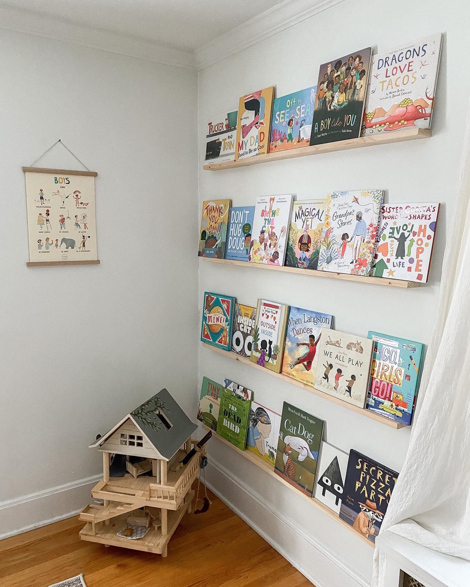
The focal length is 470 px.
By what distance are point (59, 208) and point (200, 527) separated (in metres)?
1.62

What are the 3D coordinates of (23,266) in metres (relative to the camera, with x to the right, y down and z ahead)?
(-0.93, -0.12, 2.07)

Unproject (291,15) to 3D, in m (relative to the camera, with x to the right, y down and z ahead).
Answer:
(0.22, -1.08, 1.82)

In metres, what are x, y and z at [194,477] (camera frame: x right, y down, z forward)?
(-0.19, 0.87, 2.22)

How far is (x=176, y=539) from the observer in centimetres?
215

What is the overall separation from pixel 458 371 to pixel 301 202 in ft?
2.90

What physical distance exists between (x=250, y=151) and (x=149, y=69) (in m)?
0.71

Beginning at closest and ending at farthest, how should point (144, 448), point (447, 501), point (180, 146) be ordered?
point (447, 501), point (144, 448), point (180, 146)

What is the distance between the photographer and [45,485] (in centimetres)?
224

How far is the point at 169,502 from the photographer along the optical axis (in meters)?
1.98

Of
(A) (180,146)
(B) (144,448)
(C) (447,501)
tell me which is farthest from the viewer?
(A) (180,146)

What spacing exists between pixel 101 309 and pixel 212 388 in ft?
2.29

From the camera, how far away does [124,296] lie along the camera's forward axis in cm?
235

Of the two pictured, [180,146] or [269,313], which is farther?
[180,146]

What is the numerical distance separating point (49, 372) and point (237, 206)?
46.0 inches

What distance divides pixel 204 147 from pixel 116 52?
59cm

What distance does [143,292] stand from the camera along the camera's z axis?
7.88ft

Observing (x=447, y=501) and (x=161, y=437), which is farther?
(x=161, y=437)

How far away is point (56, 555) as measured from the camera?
203 centimetres

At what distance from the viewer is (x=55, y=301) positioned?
2.16 metres

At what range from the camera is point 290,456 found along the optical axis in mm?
1934

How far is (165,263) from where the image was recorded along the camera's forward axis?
2449 millimetres

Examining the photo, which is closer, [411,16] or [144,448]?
[411,16]
